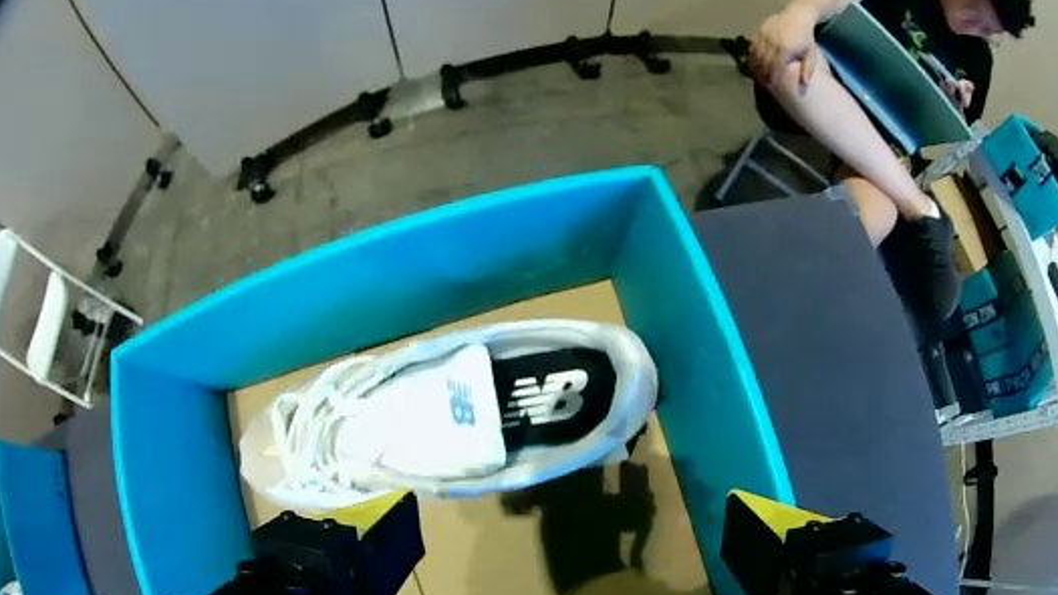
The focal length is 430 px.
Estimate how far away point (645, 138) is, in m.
1.357
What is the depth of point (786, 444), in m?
0.323
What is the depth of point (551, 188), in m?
0.203
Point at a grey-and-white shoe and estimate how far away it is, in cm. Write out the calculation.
Location: (444, 422)
Edges: (439, 334), (461, 496)
Span in pixels = √((461 − 439)² + (496 − 334)²) = 163 px
Physical span ≈ 8.4 cm
Distance from the camera = focal length × physical span ÷ span in pixels = 430 × 8.4 ÷ 163 = 22.2 cm
